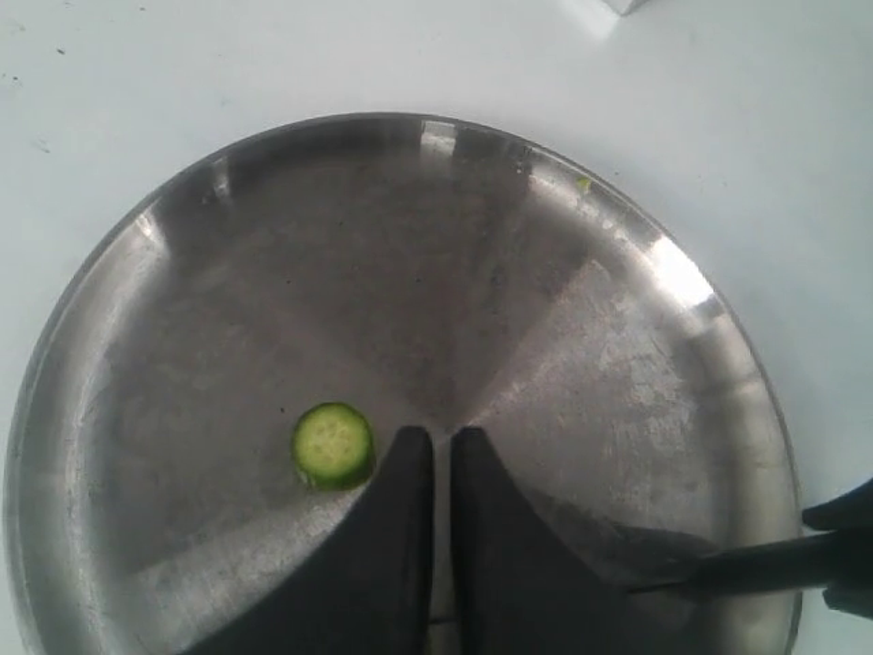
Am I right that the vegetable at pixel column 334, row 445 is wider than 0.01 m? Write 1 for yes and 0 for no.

1

